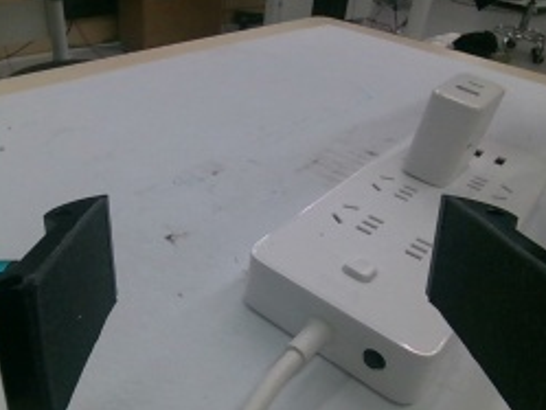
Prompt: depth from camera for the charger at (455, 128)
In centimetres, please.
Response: Looks like 26.0 cm.

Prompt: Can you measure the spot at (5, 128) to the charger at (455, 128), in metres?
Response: Looks like 0.308 m.

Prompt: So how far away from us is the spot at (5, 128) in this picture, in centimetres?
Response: 34.3 cm, roughly.

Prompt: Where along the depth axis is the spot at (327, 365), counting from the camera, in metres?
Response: The camera is 0.201 m from the spot at (327, 365).

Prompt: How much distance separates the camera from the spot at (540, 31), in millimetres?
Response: Close to 3485 mm.

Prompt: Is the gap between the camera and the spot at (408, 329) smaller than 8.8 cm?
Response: No

